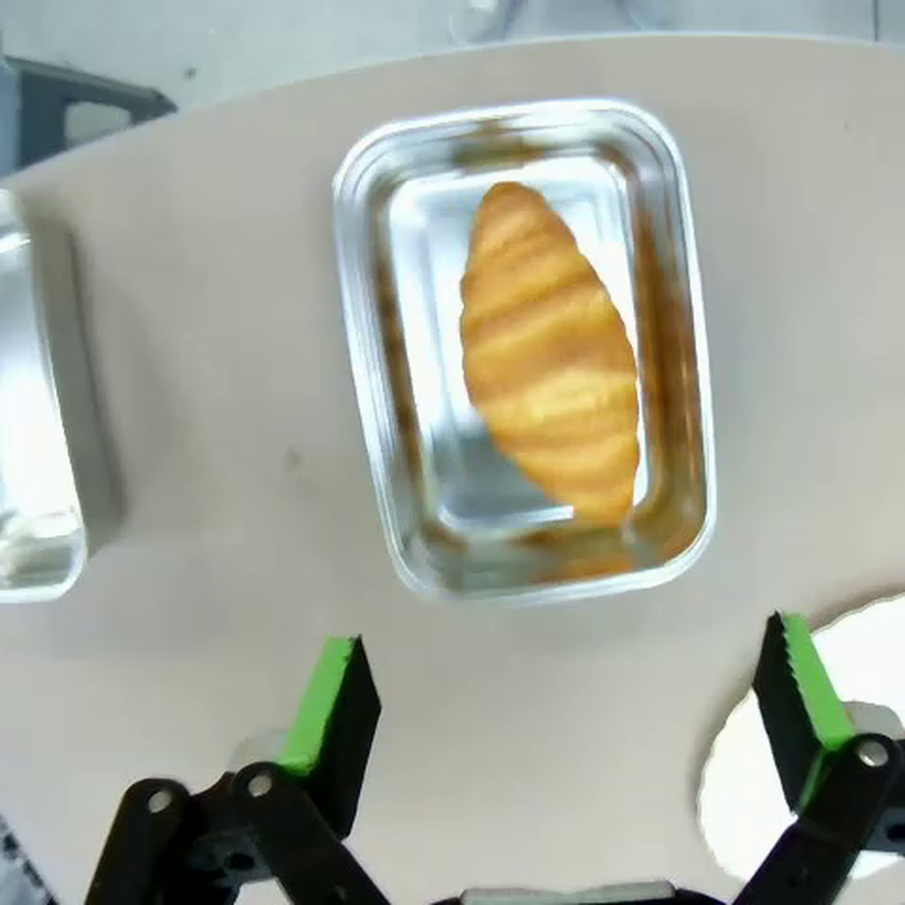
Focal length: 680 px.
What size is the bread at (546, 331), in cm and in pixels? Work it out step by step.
True span: about 12.5 cm
Edges: (535, 194), (560, 500)
Span in the image = sqrt((560 - 535)^2 + (500 - 194)^2) = 307 px
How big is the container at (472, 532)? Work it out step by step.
True span: about 18.7 cm
Edges: (498, 108), (559, 599)
Span in the image = sqrt((559 - 498)^2 + (599 - 108)^2) = 495 px
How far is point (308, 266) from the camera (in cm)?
28.3
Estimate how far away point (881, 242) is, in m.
0.289
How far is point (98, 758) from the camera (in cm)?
34.4
